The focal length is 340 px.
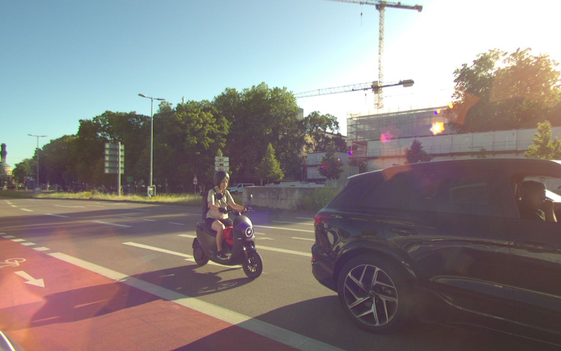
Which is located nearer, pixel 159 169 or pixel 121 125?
pixel 159 169

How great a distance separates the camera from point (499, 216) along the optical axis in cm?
281

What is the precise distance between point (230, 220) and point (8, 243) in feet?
22.8

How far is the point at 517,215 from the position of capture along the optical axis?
2689mm

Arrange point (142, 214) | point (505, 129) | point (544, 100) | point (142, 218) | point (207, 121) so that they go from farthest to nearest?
1. point (207, 121)
2. point (544, 100)
3. point (505, 129)
4. point (142, 214)
5. point (142, 218)

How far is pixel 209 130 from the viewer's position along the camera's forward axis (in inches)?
2598

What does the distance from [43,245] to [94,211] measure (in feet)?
40.0

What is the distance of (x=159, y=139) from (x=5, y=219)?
49878 mm

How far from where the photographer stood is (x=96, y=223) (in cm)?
1345

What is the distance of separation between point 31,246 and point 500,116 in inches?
2659

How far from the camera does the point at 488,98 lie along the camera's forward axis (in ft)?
167

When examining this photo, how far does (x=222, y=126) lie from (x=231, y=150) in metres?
12.0

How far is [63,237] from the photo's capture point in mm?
9904

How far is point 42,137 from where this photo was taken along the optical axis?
163ft

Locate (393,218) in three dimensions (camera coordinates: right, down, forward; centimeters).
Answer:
(104, 38, 314)

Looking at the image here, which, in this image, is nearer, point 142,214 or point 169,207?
point 142,214

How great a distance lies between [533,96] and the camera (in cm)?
4616

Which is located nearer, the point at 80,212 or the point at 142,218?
the point at 142,218

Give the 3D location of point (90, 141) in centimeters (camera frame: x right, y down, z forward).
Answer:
(-4420, -761, 8056)

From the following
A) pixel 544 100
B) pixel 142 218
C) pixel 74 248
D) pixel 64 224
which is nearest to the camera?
pixel 74 248

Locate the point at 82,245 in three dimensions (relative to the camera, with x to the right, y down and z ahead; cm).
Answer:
(-491, 168, 858)

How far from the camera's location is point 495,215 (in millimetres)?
2781

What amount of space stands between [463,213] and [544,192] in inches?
42.4
